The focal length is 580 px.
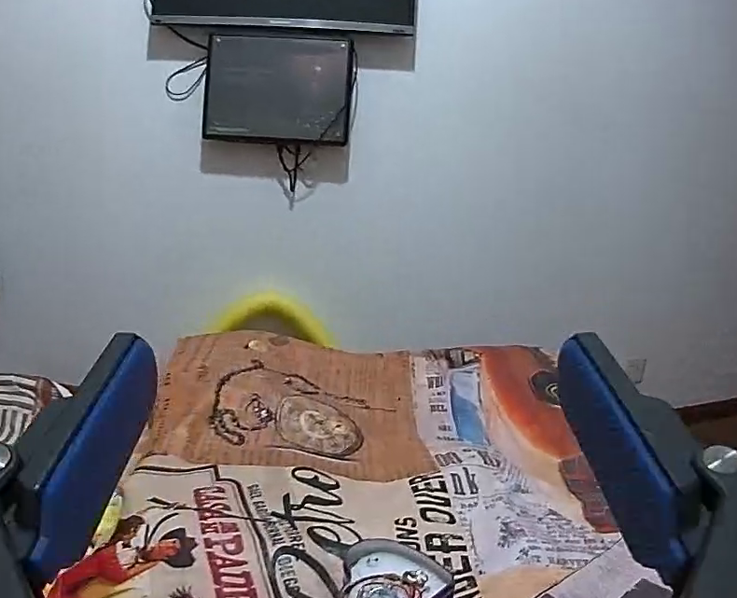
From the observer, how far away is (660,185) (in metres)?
1.701

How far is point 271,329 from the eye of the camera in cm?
165.5

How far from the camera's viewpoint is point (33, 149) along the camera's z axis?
1.465m

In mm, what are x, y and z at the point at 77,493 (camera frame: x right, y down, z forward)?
(-52, 38, 92)

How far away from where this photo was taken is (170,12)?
1340 millimetres

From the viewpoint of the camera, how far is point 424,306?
1.720 meters

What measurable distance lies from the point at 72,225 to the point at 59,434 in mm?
1680

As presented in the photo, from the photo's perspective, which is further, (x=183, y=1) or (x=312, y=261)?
(x=312, y=261)

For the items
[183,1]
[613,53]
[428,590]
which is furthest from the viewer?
[613,53]

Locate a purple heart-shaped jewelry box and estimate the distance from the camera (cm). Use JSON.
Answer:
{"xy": [391, 591], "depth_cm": 45.7}

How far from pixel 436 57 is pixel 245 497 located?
1.323 metres

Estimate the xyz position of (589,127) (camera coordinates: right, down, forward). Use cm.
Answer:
(68.8, -50.8, 162.2)

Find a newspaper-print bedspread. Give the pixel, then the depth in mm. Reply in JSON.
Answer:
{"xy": [496, 529], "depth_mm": 569}

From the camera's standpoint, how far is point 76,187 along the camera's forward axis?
4.964 ft

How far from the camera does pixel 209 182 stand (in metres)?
1.555

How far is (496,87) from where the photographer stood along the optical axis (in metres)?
1.561

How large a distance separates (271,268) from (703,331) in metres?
1.562

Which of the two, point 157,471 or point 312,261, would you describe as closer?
point 157,471

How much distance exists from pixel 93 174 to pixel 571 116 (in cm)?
144.7
